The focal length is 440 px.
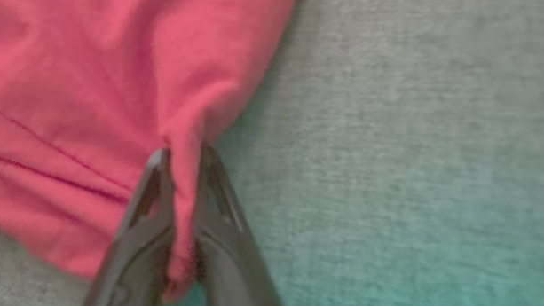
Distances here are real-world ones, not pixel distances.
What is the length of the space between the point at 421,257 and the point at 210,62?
59 millimetres

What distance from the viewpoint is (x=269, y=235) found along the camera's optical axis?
9.9cm

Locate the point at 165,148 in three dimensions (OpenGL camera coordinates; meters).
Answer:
(-0.024, 0.001, -0.095)

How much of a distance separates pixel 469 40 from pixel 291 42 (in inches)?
1.65

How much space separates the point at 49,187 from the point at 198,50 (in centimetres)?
5.0

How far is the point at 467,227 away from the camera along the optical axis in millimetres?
94

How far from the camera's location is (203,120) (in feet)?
0.319

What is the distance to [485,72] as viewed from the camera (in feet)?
0.356

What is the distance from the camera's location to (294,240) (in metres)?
0.098

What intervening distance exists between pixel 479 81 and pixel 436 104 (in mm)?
11

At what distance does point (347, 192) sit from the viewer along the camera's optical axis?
10.0cm

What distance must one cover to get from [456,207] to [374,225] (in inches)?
0.63

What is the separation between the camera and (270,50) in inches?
4.40

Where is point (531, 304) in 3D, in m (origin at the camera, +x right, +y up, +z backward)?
(0.044, -0.026, -0.088)

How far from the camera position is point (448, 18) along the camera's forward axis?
117 millimetres

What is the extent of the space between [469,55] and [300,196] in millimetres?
51

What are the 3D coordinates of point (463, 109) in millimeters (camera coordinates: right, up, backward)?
(41, 10, -105)

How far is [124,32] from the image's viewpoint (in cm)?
10.7
